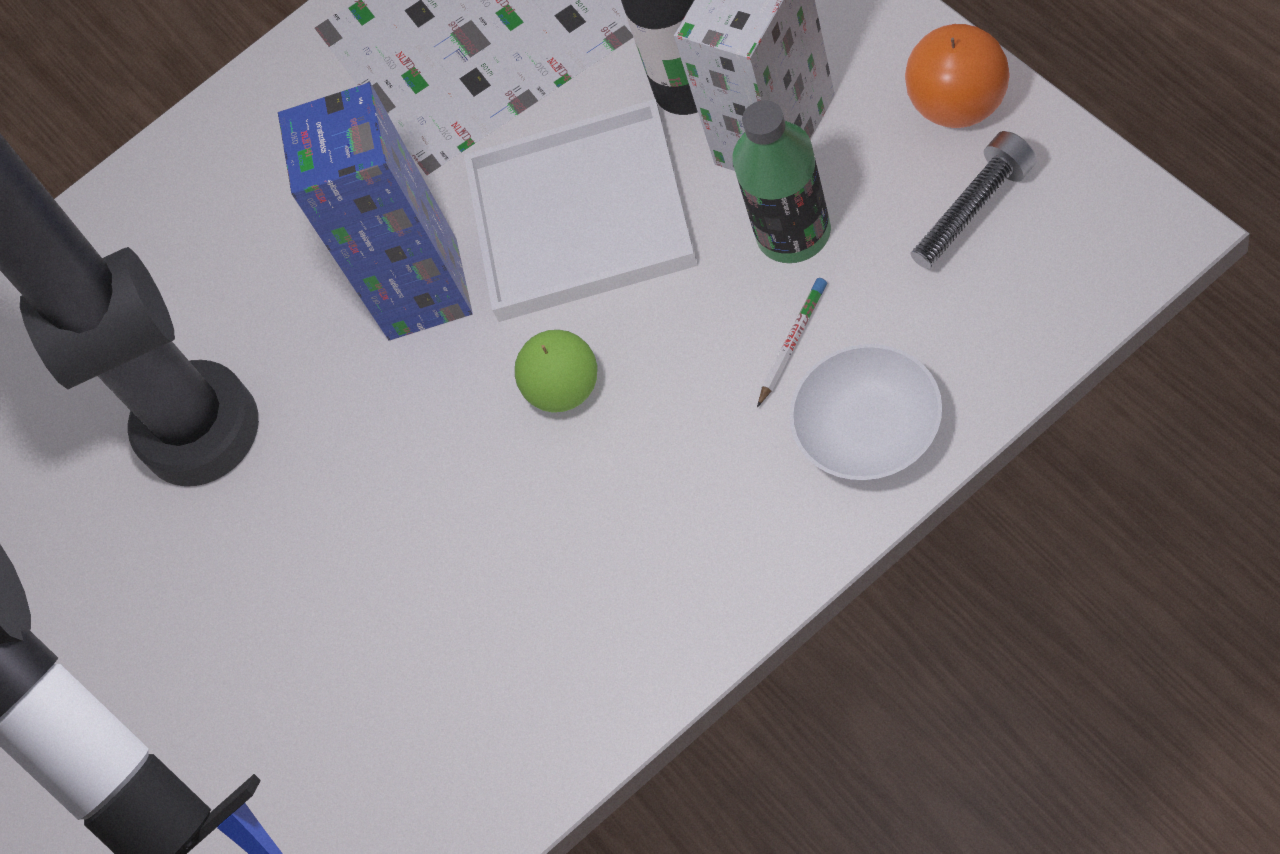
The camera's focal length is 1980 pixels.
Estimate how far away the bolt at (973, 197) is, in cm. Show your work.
True span ≈ 12.8 cm
Edges: (917, 262), (1024, 140)
Apparent span = √((1024 - 917)² + (262 - 140)²) = 162 px
Distance = focal length × true span / apparent span = 1980 × 12.8 / 162 = 156.4 cm
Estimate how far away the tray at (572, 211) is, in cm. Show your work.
True span ≈ 16.8 cm
Edges: (479, 238), (676, 182)
Apparent span = √((676 - 479)² + (238 - 182)²) = 205 px
Distance = focal length × true span / apparent span = 1980 × 16.8 / 205 = 162.3 cm
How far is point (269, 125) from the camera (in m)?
1.74
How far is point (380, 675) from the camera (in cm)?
147.7
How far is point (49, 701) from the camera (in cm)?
111.4
